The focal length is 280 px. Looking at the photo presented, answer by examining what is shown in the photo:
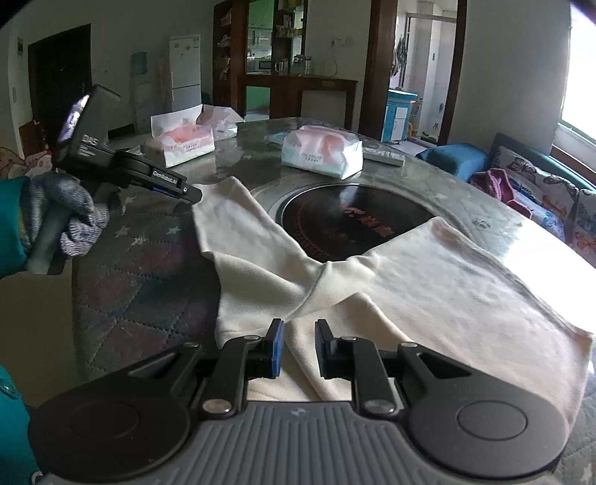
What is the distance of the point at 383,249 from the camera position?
0.29 m

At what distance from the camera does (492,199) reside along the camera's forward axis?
459 millimetres

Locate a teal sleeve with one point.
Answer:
[11, 224]

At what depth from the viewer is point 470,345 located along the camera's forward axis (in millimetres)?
192

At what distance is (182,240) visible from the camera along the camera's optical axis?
0.29m

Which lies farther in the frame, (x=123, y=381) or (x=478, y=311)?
(x=478, y=311)

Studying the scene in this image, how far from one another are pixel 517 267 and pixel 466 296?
0.469 feet

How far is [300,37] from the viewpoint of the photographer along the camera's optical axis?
2.54 meters

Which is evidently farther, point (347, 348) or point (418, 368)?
point (347, 348)

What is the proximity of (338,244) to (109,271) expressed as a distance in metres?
0.26

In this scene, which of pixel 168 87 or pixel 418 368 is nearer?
pixel 418 368

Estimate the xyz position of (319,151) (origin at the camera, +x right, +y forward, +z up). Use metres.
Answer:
(0.035, 0.425, 0.174)

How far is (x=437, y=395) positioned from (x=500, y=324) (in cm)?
22.1

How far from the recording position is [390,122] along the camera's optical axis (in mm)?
2803

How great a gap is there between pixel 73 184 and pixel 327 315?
10.18 inches

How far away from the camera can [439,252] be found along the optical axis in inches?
11.65

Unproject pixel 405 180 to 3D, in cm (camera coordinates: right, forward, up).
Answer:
(20.0, 47.3, 14.6)

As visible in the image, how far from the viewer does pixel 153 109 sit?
344.7 centimetres

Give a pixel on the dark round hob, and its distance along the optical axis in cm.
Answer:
(354, 220), 35.2 cm
